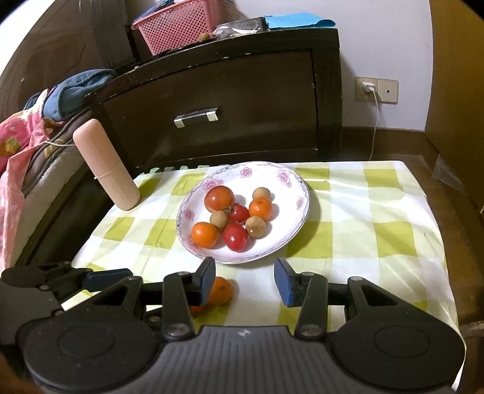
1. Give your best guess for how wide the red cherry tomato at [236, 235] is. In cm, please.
I'd estimate 3.0 cm.
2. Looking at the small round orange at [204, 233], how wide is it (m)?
Close to 0.034 m.
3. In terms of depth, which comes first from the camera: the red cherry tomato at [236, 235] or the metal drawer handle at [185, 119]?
Pretty sure it's the red cherry tomato.
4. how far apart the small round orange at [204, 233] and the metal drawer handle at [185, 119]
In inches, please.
9.9 in
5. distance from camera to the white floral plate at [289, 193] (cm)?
31.6 cm, roughly.
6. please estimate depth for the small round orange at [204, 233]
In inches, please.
10.8 in, roughly.
